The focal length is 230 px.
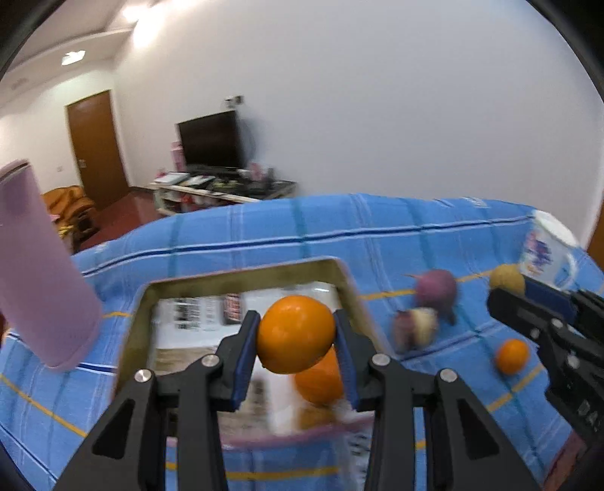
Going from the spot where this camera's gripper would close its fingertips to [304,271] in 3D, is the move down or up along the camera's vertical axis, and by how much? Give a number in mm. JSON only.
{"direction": "up", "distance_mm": 21}

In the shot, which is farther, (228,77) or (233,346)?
(228,77)

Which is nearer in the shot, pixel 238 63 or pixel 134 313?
pixel 134 313

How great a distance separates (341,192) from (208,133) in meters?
1.124

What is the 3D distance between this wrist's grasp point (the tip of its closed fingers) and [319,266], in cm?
10.3

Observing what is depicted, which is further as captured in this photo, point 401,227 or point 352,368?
point 401,227

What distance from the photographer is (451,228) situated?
27.0cm

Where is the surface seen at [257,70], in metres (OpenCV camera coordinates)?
(-0.258, -1.264, 1.153)

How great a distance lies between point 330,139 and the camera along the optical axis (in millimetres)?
1224

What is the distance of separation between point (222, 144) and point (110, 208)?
113.83 inches

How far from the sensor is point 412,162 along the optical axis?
3.409ft

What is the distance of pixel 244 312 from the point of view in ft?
0.733

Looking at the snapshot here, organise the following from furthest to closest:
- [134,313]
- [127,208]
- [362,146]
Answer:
[127,208] > [362,146] > [134,313]

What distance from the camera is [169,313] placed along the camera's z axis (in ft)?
0.698

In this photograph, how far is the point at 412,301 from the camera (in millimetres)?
225

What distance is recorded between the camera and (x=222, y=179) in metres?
1.581

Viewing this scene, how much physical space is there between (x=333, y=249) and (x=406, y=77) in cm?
114.3

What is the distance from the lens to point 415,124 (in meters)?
0.911

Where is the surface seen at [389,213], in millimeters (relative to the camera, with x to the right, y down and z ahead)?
(121, -57, 278)

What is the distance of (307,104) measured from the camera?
115.7 cm

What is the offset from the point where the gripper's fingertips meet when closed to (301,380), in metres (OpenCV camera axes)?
(0.004, 0.046, 0.007)

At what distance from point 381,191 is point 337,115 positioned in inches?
20.14

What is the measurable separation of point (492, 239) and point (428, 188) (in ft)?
3.132

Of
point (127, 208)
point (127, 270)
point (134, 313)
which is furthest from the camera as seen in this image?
point (127, 208)

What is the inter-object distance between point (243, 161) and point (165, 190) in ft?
3.102

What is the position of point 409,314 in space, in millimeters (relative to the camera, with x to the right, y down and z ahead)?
(97, 48, 177)

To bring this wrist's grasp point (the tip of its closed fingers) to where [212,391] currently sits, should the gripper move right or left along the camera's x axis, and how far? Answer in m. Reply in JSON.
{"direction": "left", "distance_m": 0.029}
